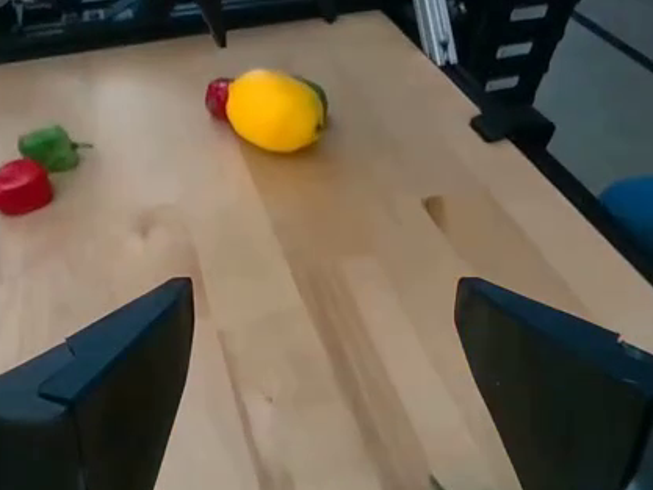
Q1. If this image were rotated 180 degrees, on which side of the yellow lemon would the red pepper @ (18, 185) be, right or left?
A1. right

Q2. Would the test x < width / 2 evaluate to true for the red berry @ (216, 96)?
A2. yes

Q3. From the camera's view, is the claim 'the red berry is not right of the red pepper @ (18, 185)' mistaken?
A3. yes

